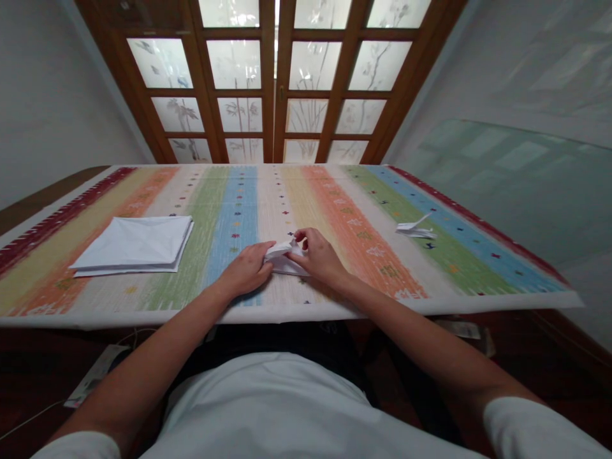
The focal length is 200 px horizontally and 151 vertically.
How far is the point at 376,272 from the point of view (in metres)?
0.470

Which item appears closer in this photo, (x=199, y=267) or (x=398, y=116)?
(x=199, y=267)

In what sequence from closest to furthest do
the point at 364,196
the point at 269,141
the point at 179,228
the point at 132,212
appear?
the point at 179,228 → the point at 132,212 → the point at 364,196 → the point at 269,141

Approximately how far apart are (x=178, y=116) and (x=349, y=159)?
183.6cm

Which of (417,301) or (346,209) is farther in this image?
(346,209)

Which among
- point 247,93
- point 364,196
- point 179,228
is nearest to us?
point 179,228

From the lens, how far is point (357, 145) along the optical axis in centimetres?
231.4

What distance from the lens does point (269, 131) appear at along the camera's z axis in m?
2.031

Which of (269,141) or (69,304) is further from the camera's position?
(269,141)

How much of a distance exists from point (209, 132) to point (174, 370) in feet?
7.742

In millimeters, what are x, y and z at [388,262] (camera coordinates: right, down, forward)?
(186, 102, 503)

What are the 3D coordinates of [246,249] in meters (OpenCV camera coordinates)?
(-0.125, 0.057, 0.399)

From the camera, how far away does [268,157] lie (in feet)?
7.503

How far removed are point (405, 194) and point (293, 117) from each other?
1784 mm

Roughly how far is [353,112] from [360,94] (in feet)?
0.585

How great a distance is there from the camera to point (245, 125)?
192.2 centimetres

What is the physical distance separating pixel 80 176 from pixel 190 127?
1.513m

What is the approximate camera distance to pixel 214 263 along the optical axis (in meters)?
0.421

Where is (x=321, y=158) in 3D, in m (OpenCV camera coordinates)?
(0.156, -1.086, 2.368)

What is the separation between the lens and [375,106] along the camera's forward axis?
199.4 centimetres

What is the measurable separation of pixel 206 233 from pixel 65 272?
1.025ft

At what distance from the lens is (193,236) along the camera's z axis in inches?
18.83

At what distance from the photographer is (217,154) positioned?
6.773 ft
